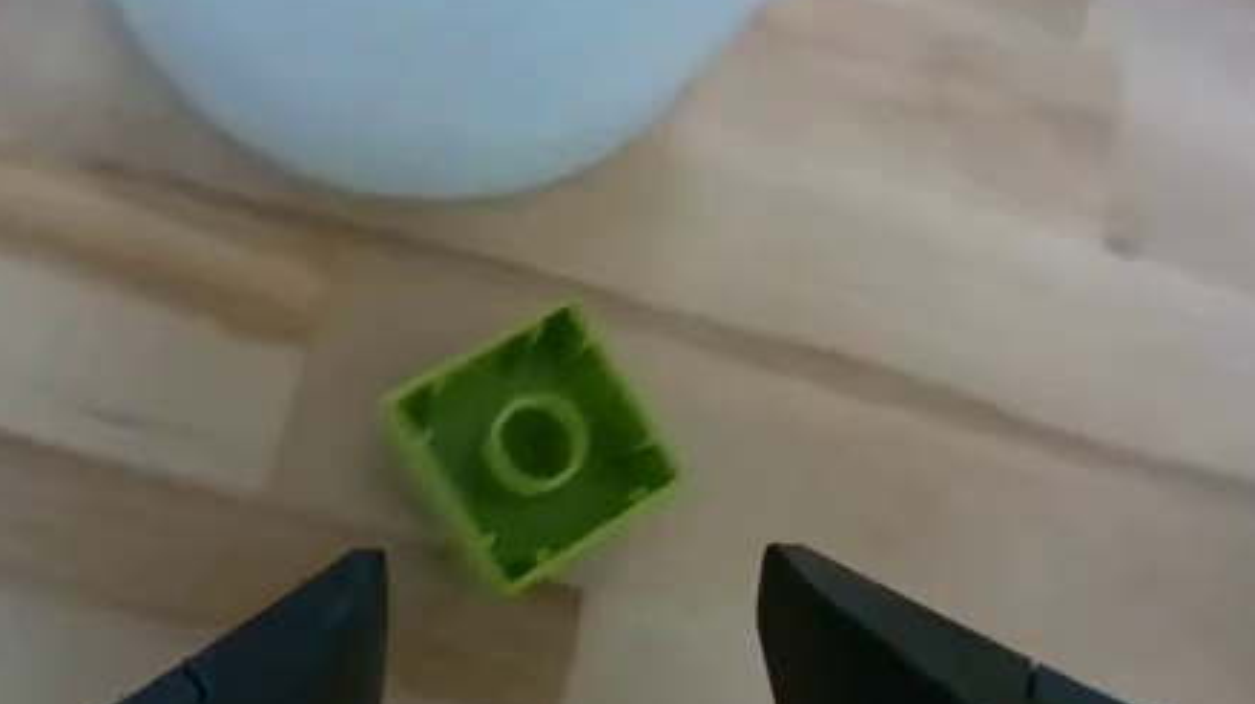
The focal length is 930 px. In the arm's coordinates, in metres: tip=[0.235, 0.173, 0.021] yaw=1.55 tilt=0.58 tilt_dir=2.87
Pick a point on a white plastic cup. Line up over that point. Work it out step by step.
White plastic cup: at (429, 41)
Spot straight below the gripper: (544, 588)
Error right in the picture ≈ -0.020 m
Error up in the picture ≈ 0.062 m
Picture right, in the arm's axes = (cos(yaw), sin(yaw)) = (cos(1.55), sin(1.55)) = (0.021, 1.000)
Picture up, in the arm's axes = (-sin(yaw), cos(yaw)) = (-1.000, 0.021)
Move = error right × picture right + error up × picture up = -0.020 × (0.021, 1.000) + 0.062 × (-1.000, 0.021) = (-0.062, -0.019) m
Goal = tip + move = (0.235, 0.173) + (-0.062, -0.019) = (0.173, 0.154) m
Distance to move = √((-0.062)² + (-0.019)²) = 0.065 m
Lined up before the move (within 0.02 m)? 0.065 ≥ 0.02, so no
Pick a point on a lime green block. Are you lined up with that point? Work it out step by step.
Lime green block: at (532, 452)
Spot straight below the gripper: (544, 588)
Error right in the picture ≈ -0.001 m
Error up in the picture ≈ 0.019 m
Picture right, in the arm's axes = (cos(yaw), sin(yaw)) = (cos(1.55), sin(1.55)) = (0.021, 1.000)
Picture up, in the arm's axes = (-sin(yaw), cos(yaw)) = (-1.000, 0.021)
Move = error right × picture right + error up × picture up = -0.001 × (0.021, 1.000) + 0.019 × (-1.000, 0.021) = (-0.019, -0.001) m
Goal = tip + move = (0.235, 0.173) + (-0.019, -0.001) = (0.216, 0.172) m
Distance to move = √((-0.019)² + (-0.001)²) = 0.019 m
Lined up (within 0.02 m)? 0.019 < 0.02, so yes
